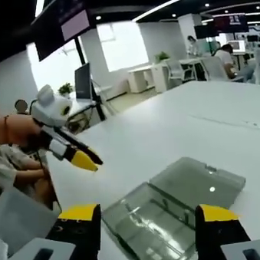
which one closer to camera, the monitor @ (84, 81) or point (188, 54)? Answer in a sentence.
The monitor @ (84, 81) sits closer.
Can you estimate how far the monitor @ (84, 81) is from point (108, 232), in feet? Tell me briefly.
Just about 3 ft.
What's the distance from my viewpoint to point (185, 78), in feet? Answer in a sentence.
It's roughly 11 ft from the lens.
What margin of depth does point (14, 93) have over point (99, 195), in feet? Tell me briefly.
11 ft behind.
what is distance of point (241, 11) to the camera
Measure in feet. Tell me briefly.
Depth: 12 ft.
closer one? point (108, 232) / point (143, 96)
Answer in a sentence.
Point (108, 232) is closer to the camera.
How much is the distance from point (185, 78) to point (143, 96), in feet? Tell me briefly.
~5 ft
